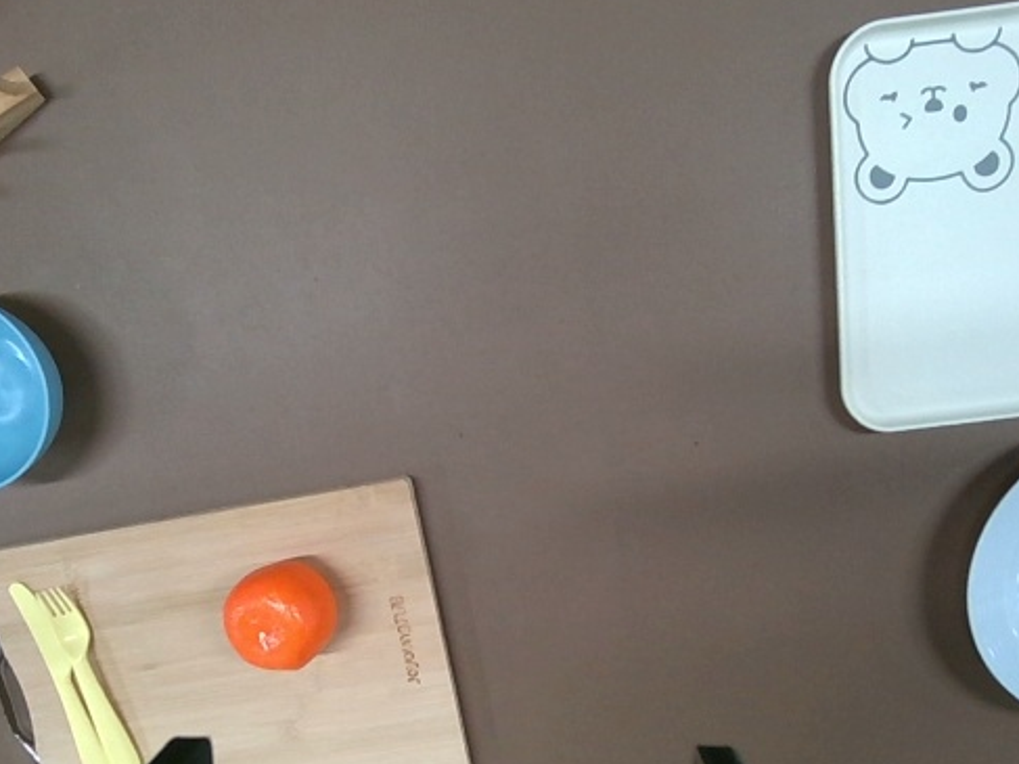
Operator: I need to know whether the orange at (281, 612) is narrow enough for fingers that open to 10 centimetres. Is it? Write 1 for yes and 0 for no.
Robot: 1
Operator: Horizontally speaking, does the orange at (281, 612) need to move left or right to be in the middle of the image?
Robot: Right.
